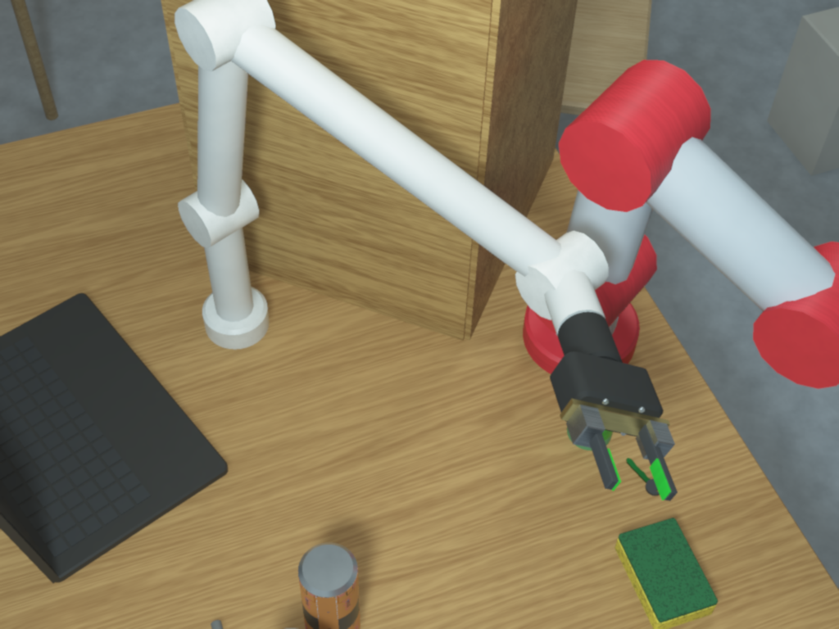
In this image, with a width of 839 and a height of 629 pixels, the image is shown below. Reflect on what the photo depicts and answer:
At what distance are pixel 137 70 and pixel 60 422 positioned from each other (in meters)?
1.691

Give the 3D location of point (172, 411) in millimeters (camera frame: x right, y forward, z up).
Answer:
(-269, 1303, -106)

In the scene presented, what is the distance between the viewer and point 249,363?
1.360 m

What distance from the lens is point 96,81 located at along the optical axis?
2.785 m

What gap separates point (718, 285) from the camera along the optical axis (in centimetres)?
244.6

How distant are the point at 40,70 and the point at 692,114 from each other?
6.125 feet

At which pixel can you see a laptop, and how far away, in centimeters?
[88,441], 127.8 centimeters

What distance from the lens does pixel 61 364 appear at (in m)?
1.339

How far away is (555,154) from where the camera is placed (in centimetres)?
157.7

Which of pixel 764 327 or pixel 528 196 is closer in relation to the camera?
pixel 764 327

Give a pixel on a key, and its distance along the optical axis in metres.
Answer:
(644, 477), 1.275 metres

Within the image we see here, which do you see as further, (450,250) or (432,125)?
(450,250)

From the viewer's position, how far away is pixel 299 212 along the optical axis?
4.334 feet

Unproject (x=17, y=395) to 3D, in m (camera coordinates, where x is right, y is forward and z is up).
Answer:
(-0.439, 1.310, -0.089)

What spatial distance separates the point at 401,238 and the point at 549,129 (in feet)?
0.948

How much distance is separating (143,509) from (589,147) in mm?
578

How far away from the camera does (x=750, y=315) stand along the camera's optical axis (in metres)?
2.399

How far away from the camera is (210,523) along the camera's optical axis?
123.4 centimetres

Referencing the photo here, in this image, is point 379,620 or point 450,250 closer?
point 379,620
